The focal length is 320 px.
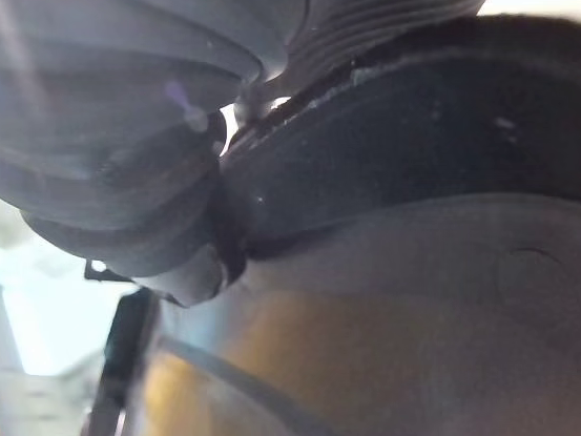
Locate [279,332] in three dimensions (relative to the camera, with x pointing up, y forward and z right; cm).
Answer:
(-3.2, 8.9, -0.3)

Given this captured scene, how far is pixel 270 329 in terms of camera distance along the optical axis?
92mm

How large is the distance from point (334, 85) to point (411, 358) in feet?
0.21

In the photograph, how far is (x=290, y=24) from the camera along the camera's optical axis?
7.1cm

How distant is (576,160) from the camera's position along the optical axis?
0.195 ft

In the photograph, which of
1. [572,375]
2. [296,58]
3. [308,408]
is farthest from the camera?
[296,58]

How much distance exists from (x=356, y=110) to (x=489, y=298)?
48mm

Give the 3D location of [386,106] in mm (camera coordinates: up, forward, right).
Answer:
(25, 74, 21)

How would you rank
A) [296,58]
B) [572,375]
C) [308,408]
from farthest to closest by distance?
1. [296,58]
2. [308,408]
3. [572,375]

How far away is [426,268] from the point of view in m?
0.07

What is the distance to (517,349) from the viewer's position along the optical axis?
60 mm

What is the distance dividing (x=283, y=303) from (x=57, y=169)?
0.07m

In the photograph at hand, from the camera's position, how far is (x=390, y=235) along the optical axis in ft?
0.25

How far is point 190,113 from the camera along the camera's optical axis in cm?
7.7

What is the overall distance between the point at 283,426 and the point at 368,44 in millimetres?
98

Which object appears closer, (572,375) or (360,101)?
(572,375)

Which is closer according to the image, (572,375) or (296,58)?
(572,375)

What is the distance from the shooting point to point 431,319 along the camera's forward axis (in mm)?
68

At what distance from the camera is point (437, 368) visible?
6.4cm

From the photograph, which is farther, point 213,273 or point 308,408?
point 213,273

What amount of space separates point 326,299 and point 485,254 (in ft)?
0.12

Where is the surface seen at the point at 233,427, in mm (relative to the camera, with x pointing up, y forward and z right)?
(-64, 95, -17)
